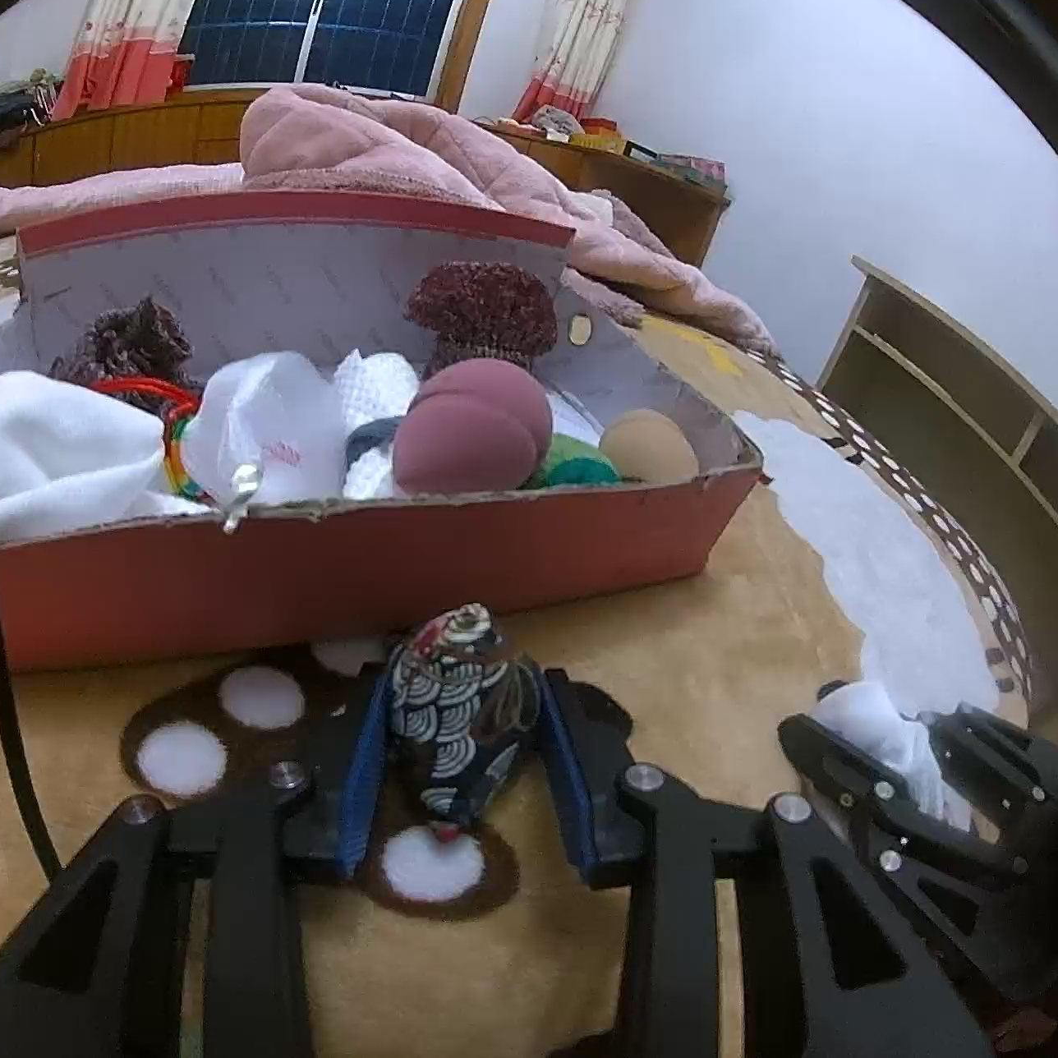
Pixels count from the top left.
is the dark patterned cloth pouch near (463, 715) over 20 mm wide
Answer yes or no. yes
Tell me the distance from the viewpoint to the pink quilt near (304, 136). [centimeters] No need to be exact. 29 cm
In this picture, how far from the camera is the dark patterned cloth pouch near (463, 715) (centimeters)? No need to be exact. 10 cm
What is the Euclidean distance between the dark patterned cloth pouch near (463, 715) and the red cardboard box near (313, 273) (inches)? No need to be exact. 8 in
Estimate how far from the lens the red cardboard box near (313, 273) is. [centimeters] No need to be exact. 20 cm
